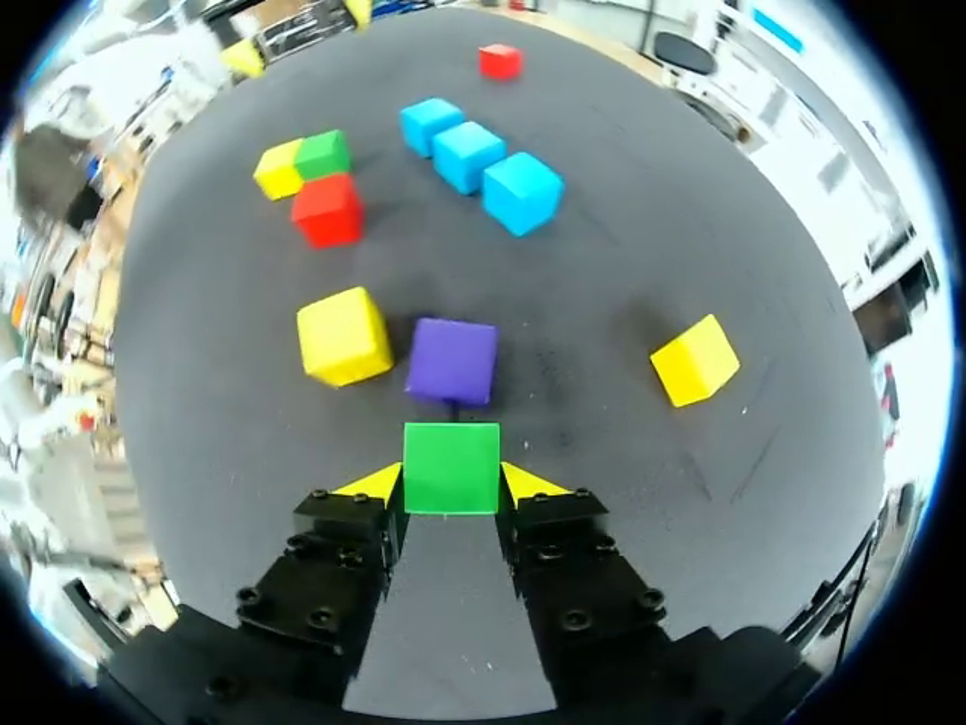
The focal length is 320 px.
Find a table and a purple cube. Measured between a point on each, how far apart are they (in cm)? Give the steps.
Table: at (634, 484), depth ≈ 12.7 cm
Purple cube: at (452, 358), depth ≈ 11.5 cm
Gap across the image ≈ 10.5 cm
Depth gap = 12.7 − 11.5 = 1.2 cm
Total distance = √(gap across the image² + depth gap²) = √(10.5² + 1.2²) = 10.6 cm
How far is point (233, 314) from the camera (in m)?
0.161
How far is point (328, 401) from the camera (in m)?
0.144
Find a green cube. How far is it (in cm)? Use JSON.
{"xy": [452, 462], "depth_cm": 9.4}
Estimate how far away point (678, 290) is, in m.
0.153
